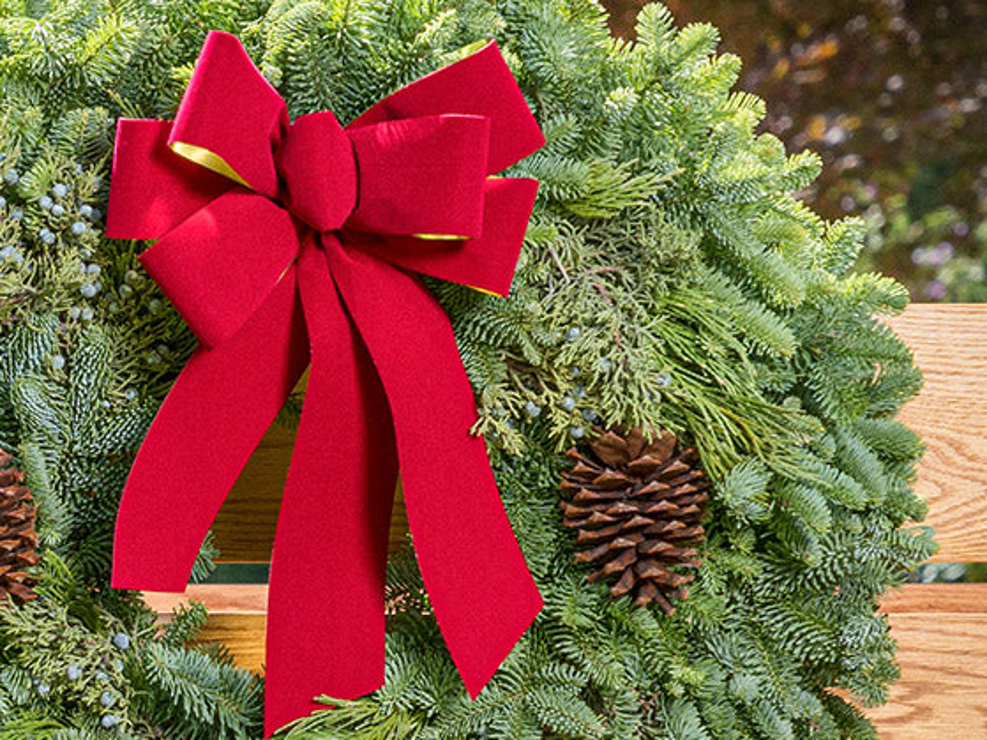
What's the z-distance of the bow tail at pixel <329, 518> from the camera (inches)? 59.1 inches.
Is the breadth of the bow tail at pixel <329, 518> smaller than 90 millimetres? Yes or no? Yes.
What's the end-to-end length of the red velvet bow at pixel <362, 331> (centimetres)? 38.0 centimetres.
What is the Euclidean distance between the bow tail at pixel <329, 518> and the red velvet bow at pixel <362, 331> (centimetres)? 10.7 centimetres.
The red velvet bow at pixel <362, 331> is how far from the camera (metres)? 1.497 metres.
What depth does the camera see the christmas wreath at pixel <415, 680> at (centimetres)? 151.9 centimetres.
